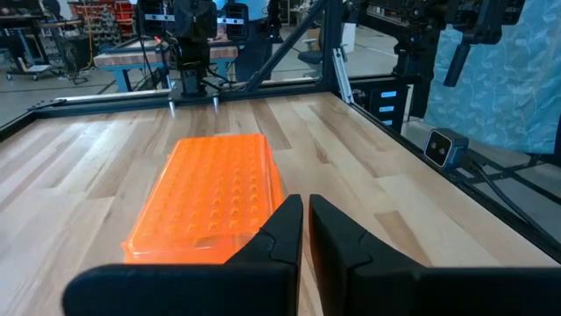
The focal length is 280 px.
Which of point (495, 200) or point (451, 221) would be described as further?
point (495, 200)

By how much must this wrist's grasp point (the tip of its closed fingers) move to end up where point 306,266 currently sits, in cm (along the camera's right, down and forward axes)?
(1.3, 8.3, 16.6)

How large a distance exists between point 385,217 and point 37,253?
38.6cm

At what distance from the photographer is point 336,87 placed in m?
0.79

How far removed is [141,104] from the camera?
718mm

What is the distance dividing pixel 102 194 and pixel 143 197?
0.06 metres

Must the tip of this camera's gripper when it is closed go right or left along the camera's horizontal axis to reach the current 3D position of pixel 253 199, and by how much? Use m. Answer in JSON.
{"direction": "left", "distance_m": 0.037}

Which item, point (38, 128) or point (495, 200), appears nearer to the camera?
point (495, 200)

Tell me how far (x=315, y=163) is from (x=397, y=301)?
409 millimetres

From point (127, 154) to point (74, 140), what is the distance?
157mm

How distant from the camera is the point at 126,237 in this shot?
317mm

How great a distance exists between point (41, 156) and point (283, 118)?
1.509ft

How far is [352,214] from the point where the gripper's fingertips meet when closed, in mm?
245

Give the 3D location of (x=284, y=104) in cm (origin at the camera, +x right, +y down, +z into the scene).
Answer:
(0.5, -13.9, 70.8)

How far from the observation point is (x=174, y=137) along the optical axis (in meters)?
0.56

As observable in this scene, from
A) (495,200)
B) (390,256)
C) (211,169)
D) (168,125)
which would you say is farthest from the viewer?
(168,125)

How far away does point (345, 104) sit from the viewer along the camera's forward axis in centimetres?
70.0

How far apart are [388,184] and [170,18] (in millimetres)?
466

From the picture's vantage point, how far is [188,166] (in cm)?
32.1

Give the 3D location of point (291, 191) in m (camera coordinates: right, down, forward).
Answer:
(0.012, 0.041, 0.381)

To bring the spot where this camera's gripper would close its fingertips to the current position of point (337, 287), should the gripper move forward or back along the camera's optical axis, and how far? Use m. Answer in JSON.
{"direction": "back", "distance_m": 0.042}

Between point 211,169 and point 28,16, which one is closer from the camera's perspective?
point 211,169

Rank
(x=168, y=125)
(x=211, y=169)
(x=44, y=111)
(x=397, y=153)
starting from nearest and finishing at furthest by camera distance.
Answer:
(x=211, y=169) → (x=397, y=153) → (x=168, y=125) → (x=44, y=111)

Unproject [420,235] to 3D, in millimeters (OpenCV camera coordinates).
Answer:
(149, 81, 305)

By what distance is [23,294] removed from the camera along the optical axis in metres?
0.26

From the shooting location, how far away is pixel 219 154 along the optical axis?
34.6 centimetres

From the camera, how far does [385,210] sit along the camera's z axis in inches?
13.49
